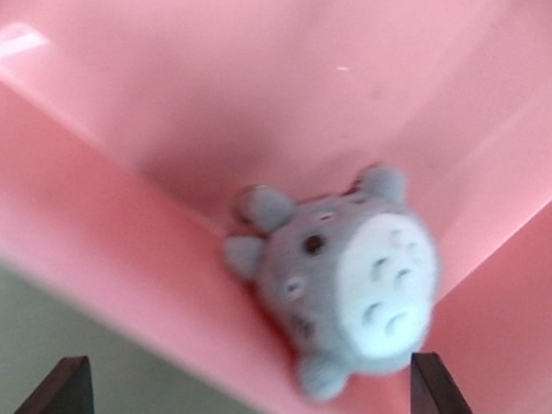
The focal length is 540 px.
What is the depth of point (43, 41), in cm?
24.9
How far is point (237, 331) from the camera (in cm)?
25.0
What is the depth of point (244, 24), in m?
0.26
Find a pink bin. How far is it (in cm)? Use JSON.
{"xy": [103, 28], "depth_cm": 25.0}
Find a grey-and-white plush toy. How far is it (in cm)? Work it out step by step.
Location: (342, 268)
Edge pixels: (307, 201), (382, 372)
Size in pixels = √((382 - 307)² + (372 - 201)²) = 187 px
Real size ≈ 9.2 cm
Depth = focal length · real size / size in pixels = 540 · 9.2 / 187 = 26.6 cm
